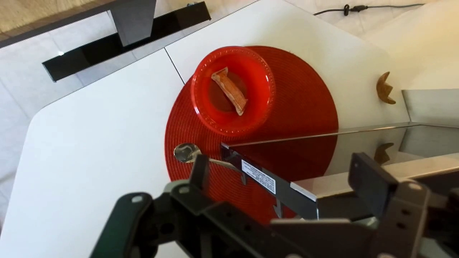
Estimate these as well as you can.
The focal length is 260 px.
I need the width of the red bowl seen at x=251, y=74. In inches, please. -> ~5.8 in.
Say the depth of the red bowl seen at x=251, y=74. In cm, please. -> ~46.9 cm.
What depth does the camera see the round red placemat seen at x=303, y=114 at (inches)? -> ~21.3 in.
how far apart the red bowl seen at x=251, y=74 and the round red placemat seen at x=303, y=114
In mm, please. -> ~149 mm.
